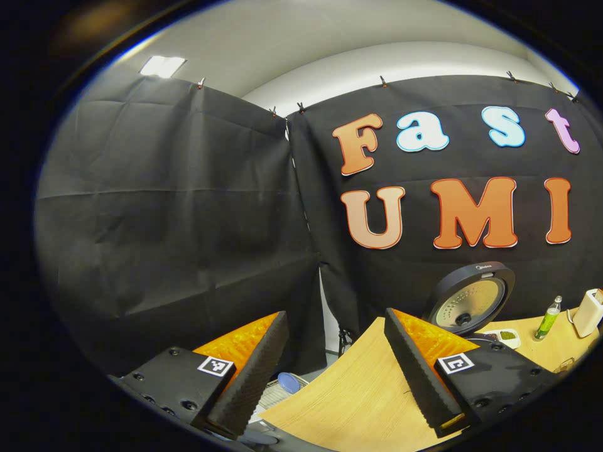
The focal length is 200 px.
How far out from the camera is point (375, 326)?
2.536ft

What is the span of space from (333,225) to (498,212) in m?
0.844

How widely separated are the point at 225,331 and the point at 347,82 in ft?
5.090

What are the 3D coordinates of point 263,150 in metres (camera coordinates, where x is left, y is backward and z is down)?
(0.211, -0.975, -0.443)

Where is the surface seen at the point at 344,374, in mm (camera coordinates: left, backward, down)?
(-115, -475, 554)

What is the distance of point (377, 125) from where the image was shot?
31.61 inches

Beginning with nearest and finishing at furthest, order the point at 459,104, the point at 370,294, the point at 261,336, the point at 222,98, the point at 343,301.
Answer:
1. the point at 261,336
2. the point at 459,104
3. the point at 222,98
4. the point at 370,294
5. the point at 343,301

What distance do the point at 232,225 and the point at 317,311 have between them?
2.610 ft

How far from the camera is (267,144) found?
100.6 cm

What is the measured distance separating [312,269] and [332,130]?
2.921 ft

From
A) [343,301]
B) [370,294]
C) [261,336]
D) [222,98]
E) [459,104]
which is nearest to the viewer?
[261,336]

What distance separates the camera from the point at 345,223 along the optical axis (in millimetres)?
1054

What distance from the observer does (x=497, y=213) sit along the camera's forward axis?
48.5cm

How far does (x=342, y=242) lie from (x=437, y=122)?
34.38 inches

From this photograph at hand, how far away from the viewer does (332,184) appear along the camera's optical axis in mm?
1054

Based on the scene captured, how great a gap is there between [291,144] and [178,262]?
3.259ft

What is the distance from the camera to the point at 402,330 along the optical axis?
0.331 feet

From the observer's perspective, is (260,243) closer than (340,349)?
Yes

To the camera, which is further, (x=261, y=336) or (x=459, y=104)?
(x=459, y=104)

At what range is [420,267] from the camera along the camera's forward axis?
2.473 ft

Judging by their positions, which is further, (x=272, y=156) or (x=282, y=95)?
(x=282, y=95)

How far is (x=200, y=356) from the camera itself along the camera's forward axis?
7.8 cm

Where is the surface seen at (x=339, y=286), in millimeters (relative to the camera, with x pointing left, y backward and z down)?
(-222, -1142, 418)
